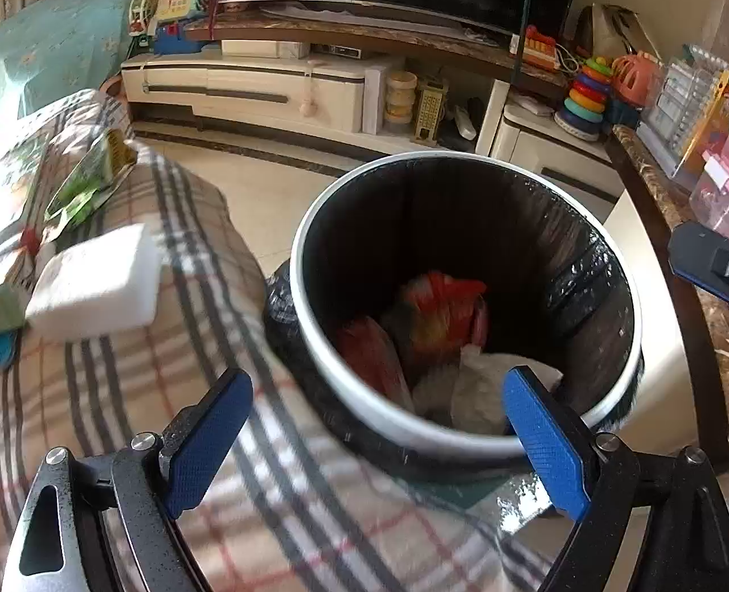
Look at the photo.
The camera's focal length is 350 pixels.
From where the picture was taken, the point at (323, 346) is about 0.141m away.
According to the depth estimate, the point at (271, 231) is 0.914m from the camera.
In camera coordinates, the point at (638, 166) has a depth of 0.445m.
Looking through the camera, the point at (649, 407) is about 0.392m away.
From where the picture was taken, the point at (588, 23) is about 0.679m away.
